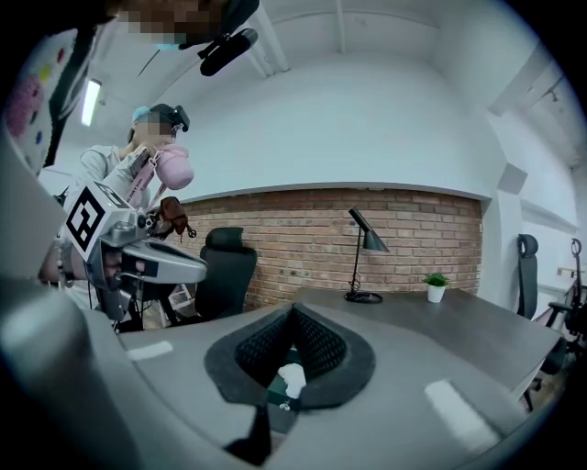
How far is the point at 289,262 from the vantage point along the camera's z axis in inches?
38.79

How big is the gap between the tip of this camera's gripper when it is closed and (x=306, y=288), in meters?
0.87

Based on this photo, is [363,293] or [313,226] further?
[313,226]

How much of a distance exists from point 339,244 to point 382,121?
92.9 centimetres

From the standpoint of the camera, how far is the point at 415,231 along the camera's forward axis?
2.468ft

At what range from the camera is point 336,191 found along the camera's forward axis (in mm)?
911

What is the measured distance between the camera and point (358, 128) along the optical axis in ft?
2.46

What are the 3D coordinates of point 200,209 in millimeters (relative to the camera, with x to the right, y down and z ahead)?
(-957, -260, 1263)

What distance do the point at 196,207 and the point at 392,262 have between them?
1.81 meters

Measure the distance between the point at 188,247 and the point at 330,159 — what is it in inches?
63.28

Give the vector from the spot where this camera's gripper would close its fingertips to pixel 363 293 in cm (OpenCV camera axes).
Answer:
(44.2, 30.7, 65.4)

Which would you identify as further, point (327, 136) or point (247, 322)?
point (327, 136)

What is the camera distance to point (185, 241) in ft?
4.36

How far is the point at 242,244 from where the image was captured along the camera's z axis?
90.9cm

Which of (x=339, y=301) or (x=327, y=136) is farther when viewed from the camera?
(x=327, y=136)

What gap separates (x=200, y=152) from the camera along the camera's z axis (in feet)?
3.73

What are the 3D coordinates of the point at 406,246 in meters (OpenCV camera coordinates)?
(0.759, 0.077, 0.769)

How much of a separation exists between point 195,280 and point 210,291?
0.96 metres

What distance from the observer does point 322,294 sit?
82.0cm

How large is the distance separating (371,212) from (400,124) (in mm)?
691

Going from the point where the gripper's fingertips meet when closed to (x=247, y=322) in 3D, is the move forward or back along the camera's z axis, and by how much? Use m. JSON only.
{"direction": "back", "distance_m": 0.035}

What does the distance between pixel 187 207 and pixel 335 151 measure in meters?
1.57

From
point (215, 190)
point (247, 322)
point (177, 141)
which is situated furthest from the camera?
point (177, 141)

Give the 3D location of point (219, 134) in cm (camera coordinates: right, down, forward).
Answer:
(-71.1, -97.4, 107.4)

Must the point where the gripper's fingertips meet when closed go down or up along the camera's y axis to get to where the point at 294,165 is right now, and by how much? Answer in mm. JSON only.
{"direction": "up", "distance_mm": 511}

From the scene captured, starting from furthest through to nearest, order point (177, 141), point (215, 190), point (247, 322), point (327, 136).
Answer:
point (177, 141), point (215, 190), point (327, 136), point (247, 322)

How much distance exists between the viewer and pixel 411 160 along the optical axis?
25.67 inches
